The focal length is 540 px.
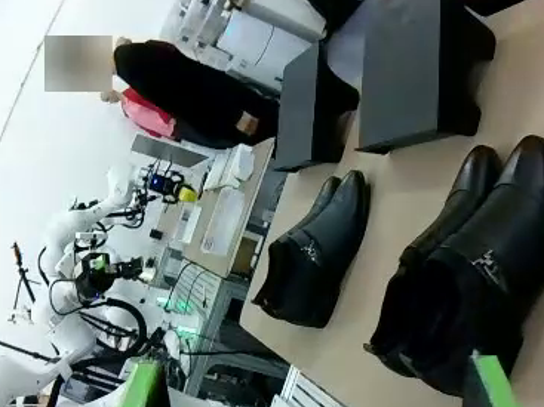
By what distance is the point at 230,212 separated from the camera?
2.316 m

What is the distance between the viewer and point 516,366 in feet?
1.492

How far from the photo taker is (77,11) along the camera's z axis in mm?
4716

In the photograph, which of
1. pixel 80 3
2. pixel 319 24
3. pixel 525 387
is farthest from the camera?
pixel 80 3

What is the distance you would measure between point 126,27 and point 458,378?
201.05 inches

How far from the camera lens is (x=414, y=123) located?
2.237 ft

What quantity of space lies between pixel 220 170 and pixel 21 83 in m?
2.966

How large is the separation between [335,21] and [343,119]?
3227 millimetres

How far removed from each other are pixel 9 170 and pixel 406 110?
15.637ft

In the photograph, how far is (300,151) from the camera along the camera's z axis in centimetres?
107.1

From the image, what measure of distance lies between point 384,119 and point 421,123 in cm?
9.8

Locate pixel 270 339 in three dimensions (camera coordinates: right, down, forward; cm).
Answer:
(-0.4, 26.7, 103.2)

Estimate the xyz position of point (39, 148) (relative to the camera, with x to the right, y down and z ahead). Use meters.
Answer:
(-2.203, -0.529, 4.752)

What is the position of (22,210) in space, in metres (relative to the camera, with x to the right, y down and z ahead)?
(-2.370, 0.055, 4.741)

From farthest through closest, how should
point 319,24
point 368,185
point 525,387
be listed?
1. point 319,24
2. point 368,185
3. point 525,387

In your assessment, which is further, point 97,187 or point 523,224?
point 97,187

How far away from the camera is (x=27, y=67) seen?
4.586 meters

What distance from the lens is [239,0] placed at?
13.280ft

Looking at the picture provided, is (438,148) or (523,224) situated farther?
(438,148)

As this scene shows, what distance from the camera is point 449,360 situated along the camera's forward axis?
0.453 metres

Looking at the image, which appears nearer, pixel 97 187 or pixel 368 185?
pixel 368 185

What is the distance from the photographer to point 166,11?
198.44 inches

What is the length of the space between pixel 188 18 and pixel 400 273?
4.716 meters
